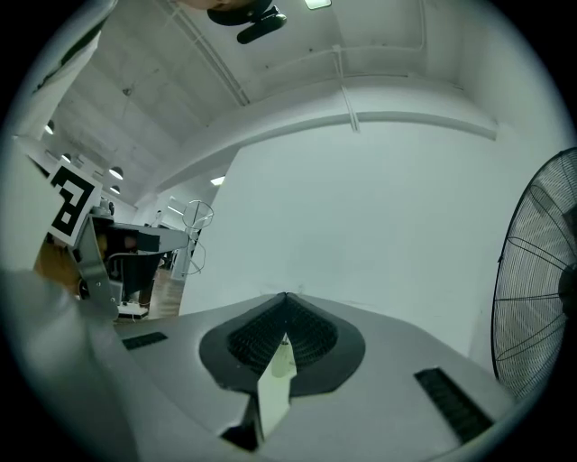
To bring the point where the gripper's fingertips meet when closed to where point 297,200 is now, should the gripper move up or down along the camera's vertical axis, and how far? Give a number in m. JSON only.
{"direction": "up", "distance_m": 0.183}

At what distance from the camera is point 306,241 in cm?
53.0

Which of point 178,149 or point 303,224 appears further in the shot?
point 178,149

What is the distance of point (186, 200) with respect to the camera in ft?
9.87

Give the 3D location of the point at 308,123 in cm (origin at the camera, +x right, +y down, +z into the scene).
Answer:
(13.1, -71.1, 77.6)

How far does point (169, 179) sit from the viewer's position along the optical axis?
166.4 centimetres

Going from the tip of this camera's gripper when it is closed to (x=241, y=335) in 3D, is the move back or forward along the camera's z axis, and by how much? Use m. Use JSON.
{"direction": "back", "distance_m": 0.045}

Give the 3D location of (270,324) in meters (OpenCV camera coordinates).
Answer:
(-0.013, 0.068, 0.086)

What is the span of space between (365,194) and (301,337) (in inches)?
22.00

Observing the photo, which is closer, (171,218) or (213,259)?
(213,259)

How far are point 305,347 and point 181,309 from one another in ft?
3.37

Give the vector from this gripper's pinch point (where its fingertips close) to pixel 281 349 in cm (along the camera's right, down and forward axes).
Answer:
(-1.6, 31.5, 23.0)

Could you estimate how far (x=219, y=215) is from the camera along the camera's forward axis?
816 millimetres

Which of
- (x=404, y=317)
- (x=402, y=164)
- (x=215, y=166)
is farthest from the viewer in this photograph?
(x=215, y=166)

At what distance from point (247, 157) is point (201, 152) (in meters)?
0.91

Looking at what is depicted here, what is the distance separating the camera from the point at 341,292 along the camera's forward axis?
1.362 ft

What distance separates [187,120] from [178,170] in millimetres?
1228

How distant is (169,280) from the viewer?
8.419 feet

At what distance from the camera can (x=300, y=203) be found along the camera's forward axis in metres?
0.60

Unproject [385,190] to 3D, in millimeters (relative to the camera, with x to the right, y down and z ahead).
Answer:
(386, -154, 472)

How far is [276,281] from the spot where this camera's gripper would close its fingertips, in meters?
0.44

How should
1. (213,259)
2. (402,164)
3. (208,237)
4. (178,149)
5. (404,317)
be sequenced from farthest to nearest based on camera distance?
(178,149) → (208,237) → (213,259) → (402,164) → (404,317)

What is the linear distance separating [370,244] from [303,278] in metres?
0.27

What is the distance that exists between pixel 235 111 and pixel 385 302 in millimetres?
2480

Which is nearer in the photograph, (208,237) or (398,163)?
(398,163)

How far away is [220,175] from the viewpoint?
2.44m

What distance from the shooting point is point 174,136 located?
2050 millimetres
